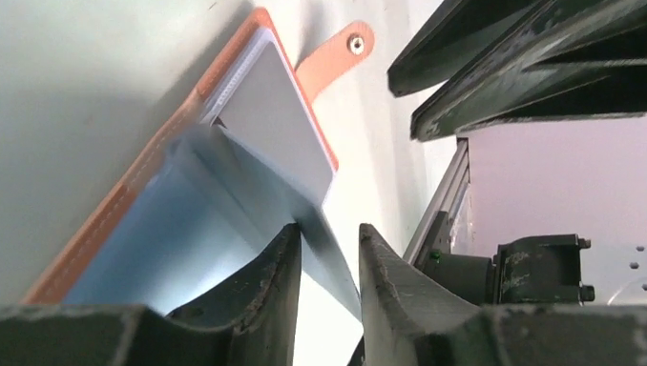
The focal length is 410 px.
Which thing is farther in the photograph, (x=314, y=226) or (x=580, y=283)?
(x=580, y=283)

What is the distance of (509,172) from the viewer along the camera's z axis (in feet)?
2.16

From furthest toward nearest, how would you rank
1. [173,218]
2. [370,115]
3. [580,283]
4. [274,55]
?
[580,283] > [370,115] > [274,55] > [173,218]

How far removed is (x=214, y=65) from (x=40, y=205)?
0.257 ft

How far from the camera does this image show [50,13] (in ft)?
0.35

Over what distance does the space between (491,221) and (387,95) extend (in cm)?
46.9

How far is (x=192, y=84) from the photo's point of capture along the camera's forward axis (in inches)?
5.92

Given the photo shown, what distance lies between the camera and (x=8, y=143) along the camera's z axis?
0.10 m

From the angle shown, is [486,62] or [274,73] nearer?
[486,62]

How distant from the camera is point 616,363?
0.098 feet

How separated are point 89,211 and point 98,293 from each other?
0.02m

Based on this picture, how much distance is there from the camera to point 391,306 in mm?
75

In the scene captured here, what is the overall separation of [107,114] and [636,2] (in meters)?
0.15

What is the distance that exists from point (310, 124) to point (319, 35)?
0.209ft

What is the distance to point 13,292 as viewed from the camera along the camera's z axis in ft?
0.33

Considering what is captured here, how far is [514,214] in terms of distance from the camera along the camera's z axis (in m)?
0.69

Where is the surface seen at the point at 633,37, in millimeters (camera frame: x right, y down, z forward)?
(88, -41, 113)

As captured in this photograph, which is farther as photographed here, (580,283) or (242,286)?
(580,283)

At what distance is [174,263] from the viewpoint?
139 mm

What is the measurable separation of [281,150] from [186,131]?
50 mm

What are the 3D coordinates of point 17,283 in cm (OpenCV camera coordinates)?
(-7.5, 2.5, 10.2)

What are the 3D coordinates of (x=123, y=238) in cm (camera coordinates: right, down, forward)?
(-6.0, 1.7, 12.4)

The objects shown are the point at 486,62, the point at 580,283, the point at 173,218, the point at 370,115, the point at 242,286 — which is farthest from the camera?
the point at 580,283
